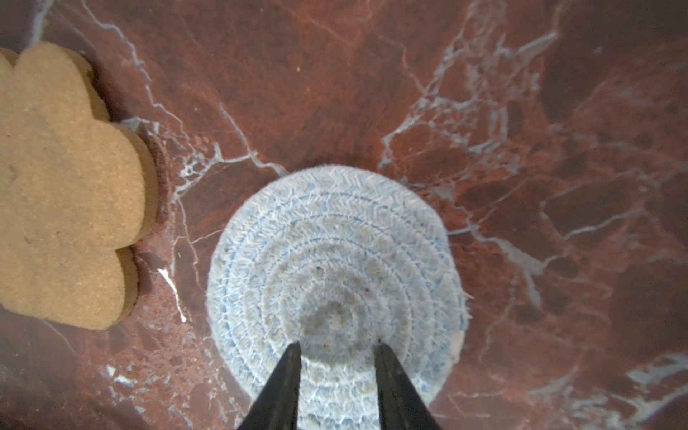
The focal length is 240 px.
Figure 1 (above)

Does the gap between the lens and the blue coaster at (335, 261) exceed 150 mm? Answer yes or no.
no
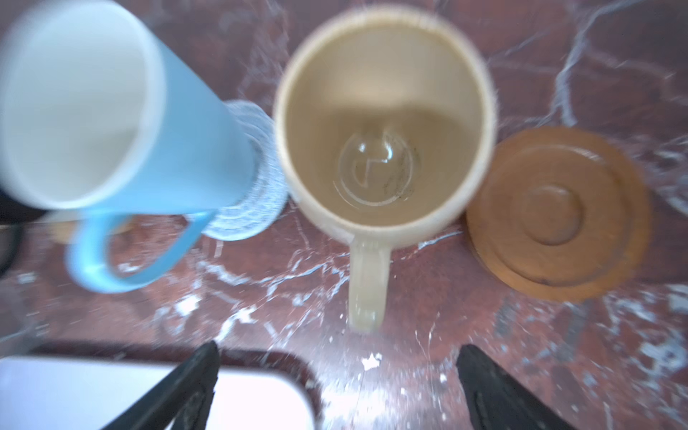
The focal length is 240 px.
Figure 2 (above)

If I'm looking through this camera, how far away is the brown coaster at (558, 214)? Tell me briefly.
Its depth is about 166 mm.
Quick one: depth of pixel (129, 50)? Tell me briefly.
Around 123 mm.
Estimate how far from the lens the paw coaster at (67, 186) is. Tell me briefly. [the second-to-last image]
109 mm, roughly.
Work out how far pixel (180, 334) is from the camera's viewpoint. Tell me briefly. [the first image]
The camera is 119 mm from pixel (180, 334).
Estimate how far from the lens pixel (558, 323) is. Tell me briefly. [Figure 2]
The depth is 166 mm.
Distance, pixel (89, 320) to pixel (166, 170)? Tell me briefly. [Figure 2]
That's roughly 216 mm.
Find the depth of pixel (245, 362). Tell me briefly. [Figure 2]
Maybe 196 mm.
